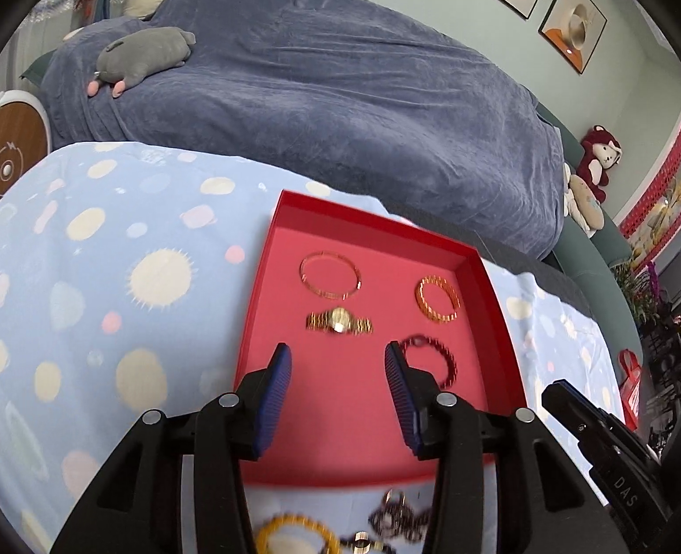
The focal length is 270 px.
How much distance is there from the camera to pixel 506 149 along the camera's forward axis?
1000 mm

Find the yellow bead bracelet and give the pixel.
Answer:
(292, 540)

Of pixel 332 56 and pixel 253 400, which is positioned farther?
pixel 332 56

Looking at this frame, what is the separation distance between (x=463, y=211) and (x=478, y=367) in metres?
0.741

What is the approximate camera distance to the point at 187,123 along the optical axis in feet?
1.944

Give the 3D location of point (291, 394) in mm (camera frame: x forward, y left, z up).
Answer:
(185, 36, -86)

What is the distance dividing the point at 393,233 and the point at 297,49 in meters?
1.015

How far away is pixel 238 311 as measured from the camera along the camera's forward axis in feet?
0.697

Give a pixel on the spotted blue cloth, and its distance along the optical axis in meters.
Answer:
[116,278], 0.184 meters

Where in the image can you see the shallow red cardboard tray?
(266, 273)

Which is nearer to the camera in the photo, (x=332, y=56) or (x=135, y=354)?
(x=135, y=354)

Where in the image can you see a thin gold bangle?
(330, 275)

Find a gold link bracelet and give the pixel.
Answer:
(438,304)

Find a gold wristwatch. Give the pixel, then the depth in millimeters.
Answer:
(340, 323), 222 millimeters

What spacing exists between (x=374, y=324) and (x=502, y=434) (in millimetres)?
187

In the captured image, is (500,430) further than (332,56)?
No

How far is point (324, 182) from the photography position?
2.519 feet

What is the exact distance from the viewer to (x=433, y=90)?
90.5 cm

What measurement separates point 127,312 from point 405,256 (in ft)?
0.971

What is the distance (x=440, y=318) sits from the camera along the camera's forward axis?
274 millimetres

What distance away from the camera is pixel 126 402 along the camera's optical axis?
0.436 ft

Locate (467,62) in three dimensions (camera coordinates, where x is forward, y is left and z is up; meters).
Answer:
(0.935, -0.648, 1.079)

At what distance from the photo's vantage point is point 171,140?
603mm
